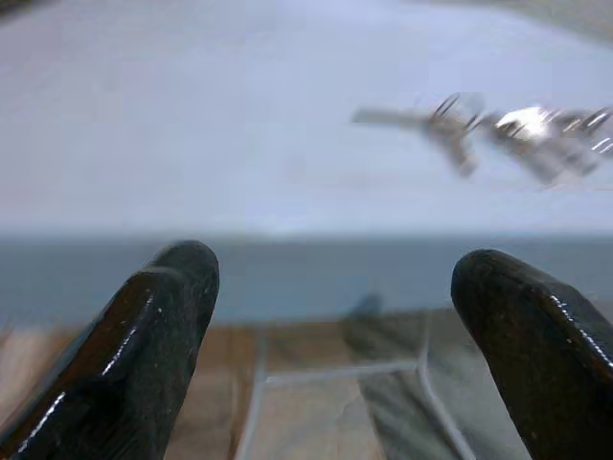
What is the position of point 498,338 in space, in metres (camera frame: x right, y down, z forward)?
(0.039, 0.023, 0.080)

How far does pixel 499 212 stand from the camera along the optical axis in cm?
15.3

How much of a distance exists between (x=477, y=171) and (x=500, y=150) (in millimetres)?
31

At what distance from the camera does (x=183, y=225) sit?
0.417ft

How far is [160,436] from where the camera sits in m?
0.069

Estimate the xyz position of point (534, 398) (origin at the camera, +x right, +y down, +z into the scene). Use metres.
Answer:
(0.040, 0.030, 0.068)

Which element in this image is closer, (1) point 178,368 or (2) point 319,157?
(1) point 178,368

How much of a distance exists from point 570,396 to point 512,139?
7.05 inches

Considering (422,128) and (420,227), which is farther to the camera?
(422,128)

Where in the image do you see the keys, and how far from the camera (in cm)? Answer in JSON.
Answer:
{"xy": [518, 134], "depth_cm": 21.3}

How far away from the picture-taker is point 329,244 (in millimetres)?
128

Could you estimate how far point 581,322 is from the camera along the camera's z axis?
0.062m

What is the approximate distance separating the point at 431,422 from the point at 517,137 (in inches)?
31.75

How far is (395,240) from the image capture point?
0.132 metres

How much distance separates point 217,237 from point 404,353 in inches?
36.87

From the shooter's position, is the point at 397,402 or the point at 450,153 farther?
the point at 397,402

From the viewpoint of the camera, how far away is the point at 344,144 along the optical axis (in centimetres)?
18.4

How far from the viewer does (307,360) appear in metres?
0.932
